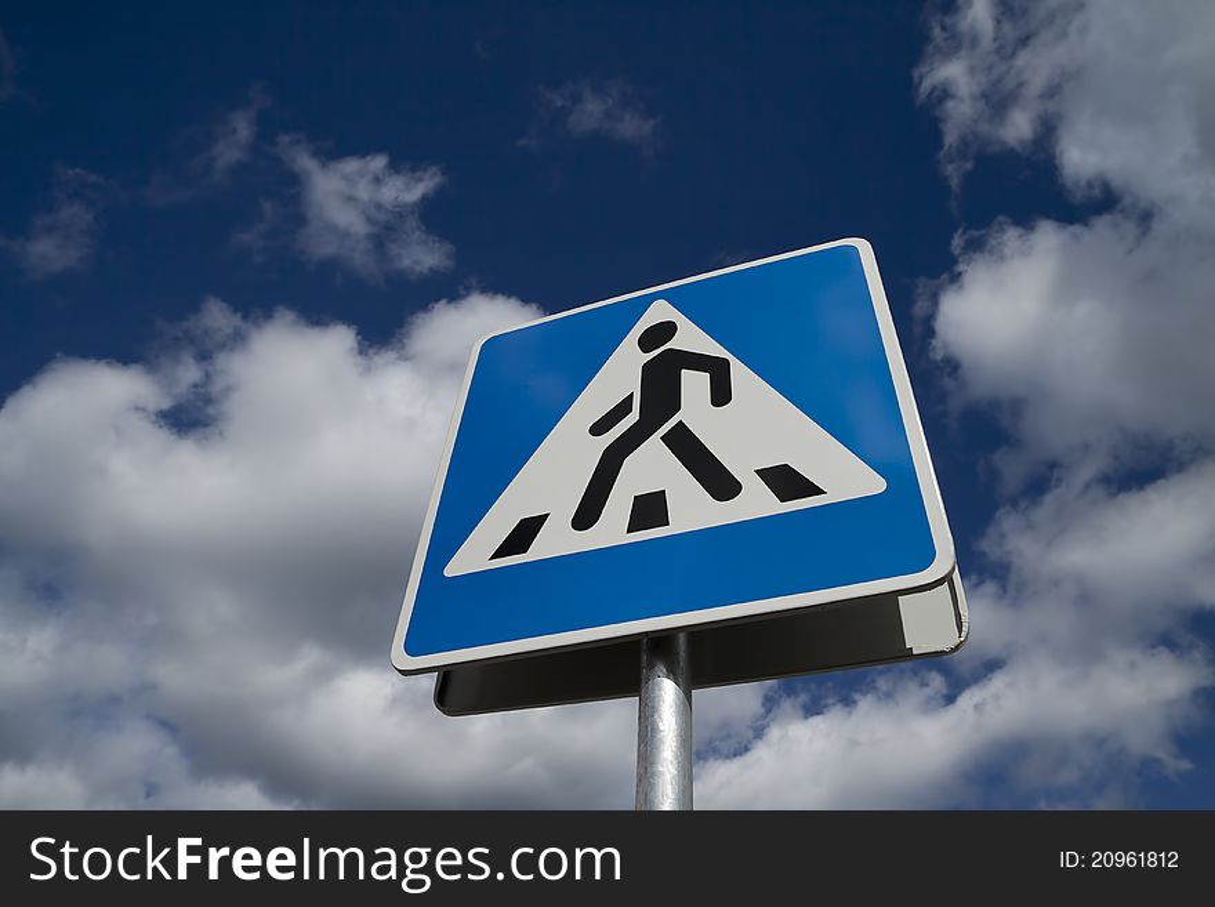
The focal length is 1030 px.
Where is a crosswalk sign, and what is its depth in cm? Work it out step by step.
Pixel: (678, 467)
Opposite edges: (413, 566), (906, 384)
Apparent span = √((906 − 413)² + (566 − 384)²) = 526 px
Actual span ≈ 68.5 cm
Depth = focal length × actual span ÷ apparent span = 1030 × 68.5 ÷ 526 = 134.1 cm
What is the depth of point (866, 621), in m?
1.277
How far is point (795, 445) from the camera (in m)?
1.295
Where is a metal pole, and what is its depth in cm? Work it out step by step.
Pixel: (664, 725)
Opposite edges: (663, 808), (666, 637)
Apparent span = √((666 − 663)² + (808 − 637)²) = 171 px
Actual span ≈ 18.6 cm
Depth = focal length × actual span ÷ apparent span = 1030 × 18.6 ÷ 171 = 112.0 cm
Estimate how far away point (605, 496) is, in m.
1.328
